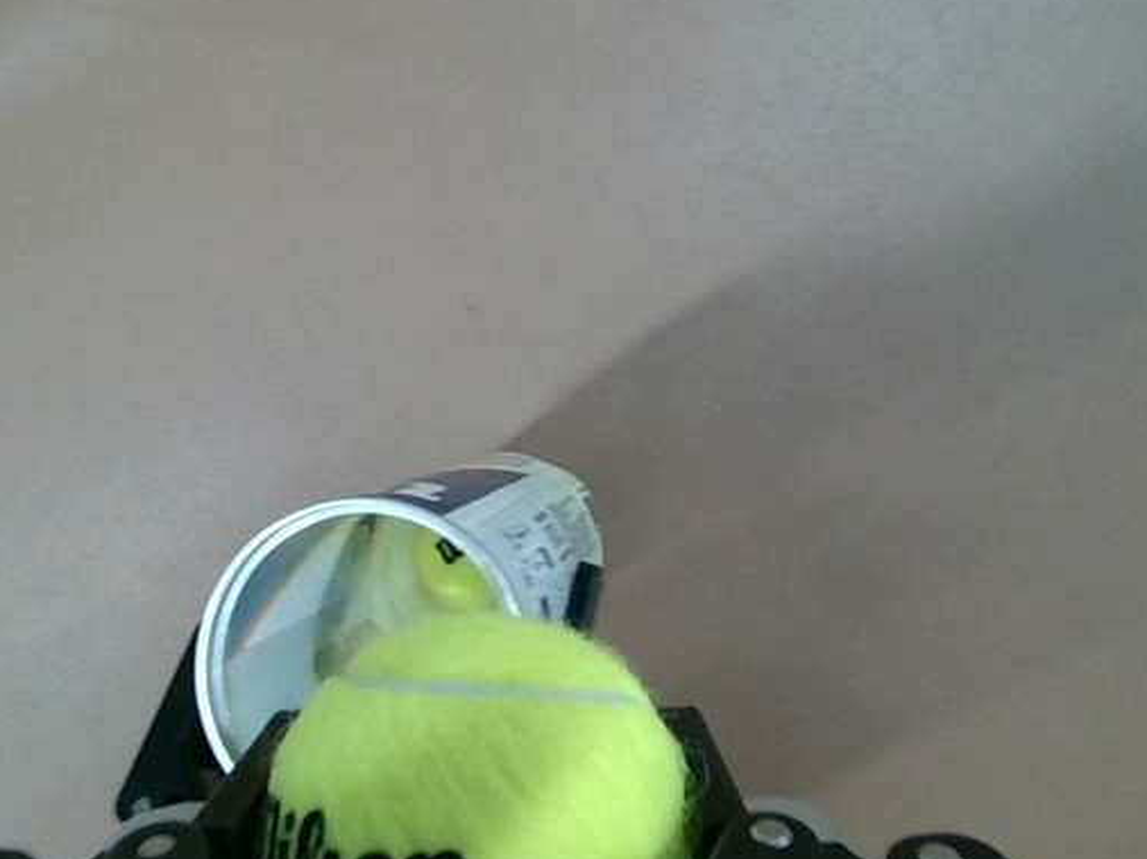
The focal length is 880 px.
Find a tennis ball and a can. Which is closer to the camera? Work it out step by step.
Tennis ball: at (477, 803), depth ~ 10.1 cm
Can: at (497, 533), depth ~ 21.2 cm
Comparison: 10.1 < 21.2
Answer: tennis ball
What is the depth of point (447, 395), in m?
0.39
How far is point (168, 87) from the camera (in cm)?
37.4
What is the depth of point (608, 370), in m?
0.38
